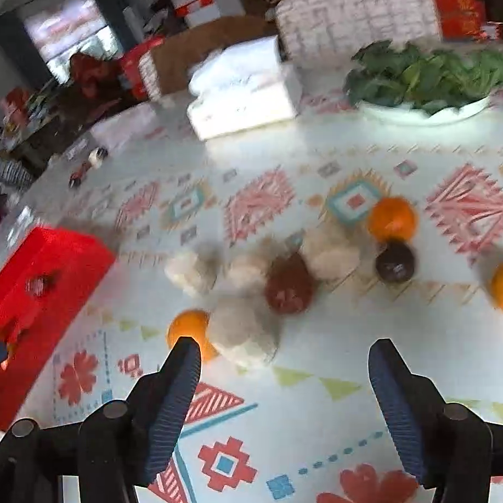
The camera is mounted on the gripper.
1. Hey, the place where the orange @ (391, 218) is: how would the white tissue pack @ (242, 88) have to move to get there, in the camera's left/right, up/down and forward/back?
[A] 11.8 cm to the right, 18.4 cm up, 18.0 cm back [B] 11.8 cm to the left, 18.4 cm up, 18.0 cm back [C] 11.8 cm to the left, 18.4 cm down, 18.0 cm back [D] 11.8 cm to the right, 18.4 cm down, 18.0 cm back
D
2. Where the dark purple fruit @ (394, 261) is the reference, is the white tissue pack right or left of it in the photo?
[A] left [B] right
A
3. Keeping the dark purple fruit @ (394, 261) where it is, which way must the dark red fruit @ (289, 286) be moved to reach it, right or left?
[A] left [B] right
B
4. If the white tissue pack is your reference, is the dark red fruit @ (289, 286) up or down in this image?
[A] down [B] up
A
5. Looking at the dark red fruit @ (289, 286), would the white tissue pack have to come closer to the camera or go farther from it to end up there?
[A] closer [B] farther
A
6. To get the dark purple fruit @ (394, 261) over to the white tissue pack, would it have to move closer to the camera or farther from the camera?
[A] closer [B] farther
B
7. Is the dark red fruit @ (289, 286) narrower than a width of 5.3 cm?
[A] No [B] Yes
B
8. Picture-wise, is the white tissue pack up or down from the dark purple fruit @ (394, 261)?
[A] down [B] up
B
